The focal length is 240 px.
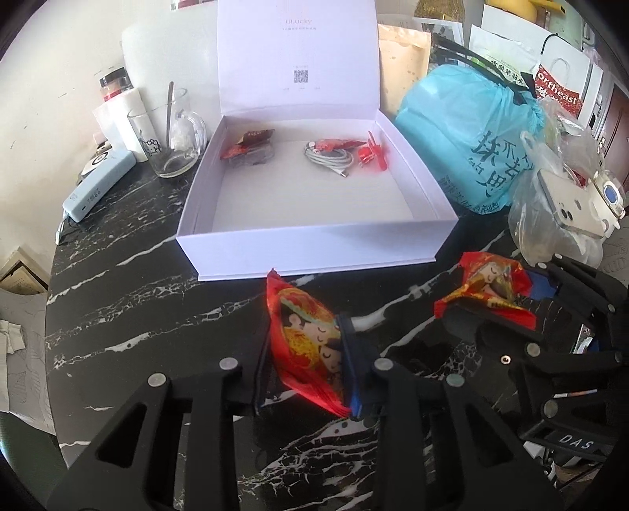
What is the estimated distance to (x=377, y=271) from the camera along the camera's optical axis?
209 mm

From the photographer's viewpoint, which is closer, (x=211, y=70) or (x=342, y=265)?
(x=342, y=265)

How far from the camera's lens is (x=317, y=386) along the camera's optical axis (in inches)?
3.01

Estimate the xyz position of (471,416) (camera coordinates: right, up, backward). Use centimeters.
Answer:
(4.8, -4.8, -4.6)

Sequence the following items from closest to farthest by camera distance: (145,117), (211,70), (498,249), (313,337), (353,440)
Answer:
(313,337) < (353,440) < (145,117) < (498,249) < (211,70)

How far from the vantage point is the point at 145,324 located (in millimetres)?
176

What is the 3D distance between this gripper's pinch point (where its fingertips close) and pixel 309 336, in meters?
0.041

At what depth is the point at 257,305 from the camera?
191 millimetres

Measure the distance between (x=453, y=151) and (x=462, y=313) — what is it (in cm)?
20.9

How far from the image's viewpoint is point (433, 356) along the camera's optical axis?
16.3cm

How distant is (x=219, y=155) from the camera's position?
264mm

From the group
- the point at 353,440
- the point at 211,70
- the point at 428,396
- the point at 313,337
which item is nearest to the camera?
the point at 428,396

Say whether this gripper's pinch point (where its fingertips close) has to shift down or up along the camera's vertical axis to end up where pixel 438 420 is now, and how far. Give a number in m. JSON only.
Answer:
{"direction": "down", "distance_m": 0.016}

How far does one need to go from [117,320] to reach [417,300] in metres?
0.282

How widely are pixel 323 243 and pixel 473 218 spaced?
216 millimetres

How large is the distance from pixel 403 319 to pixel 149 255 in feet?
0.839

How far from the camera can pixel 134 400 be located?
0.048 metres

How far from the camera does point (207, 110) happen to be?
0.956 ft

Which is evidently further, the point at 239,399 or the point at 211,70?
the point at 211,70

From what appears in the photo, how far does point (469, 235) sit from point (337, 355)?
0.239 m

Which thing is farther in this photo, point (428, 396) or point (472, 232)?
point (472, 232)

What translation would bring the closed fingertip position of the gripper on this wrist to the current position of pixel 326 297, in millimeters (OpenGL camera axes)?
(16, -2, -66)

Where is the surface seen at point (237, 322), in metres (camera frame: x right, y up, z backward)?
(-0.055, -0.056, -0.182)

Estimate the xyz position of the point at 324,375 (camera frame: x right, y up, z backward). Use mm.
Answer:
(6, -45, -80)

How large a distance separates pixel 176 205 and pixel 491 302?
12.11 inches

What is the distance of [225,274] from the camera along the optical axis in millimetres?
201

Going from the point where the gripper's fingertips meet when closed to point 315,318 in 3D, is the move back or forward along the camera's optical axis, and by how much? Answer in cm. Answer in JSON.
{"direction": "back", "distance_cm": 3.2}
